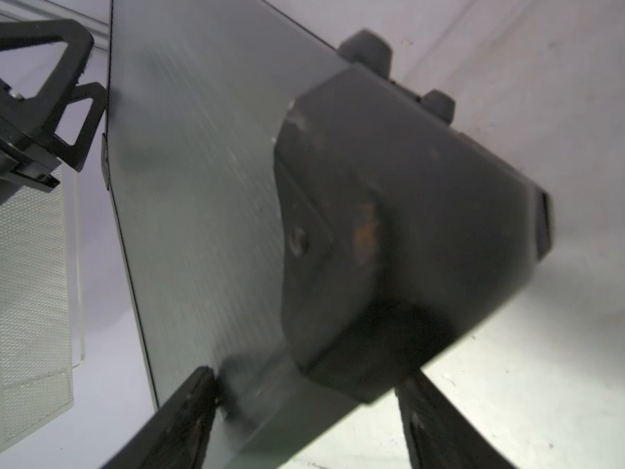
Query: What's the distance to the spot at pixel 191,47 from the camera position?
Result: Approx. 10.4 cm.
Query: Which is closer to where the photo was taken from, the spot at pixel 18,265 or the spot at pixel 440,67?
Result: The spot at pixel 440,67.
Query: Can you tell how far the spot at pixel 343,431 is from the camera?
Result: Approx. 18.5 cm.
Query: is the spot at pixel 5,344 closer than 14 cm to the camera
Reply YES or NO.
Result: NO.
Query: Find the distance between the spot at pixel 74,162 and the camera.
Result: Approx. 20.7 cm.
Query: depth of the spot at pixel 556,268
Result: Approx. 10.5 cm.
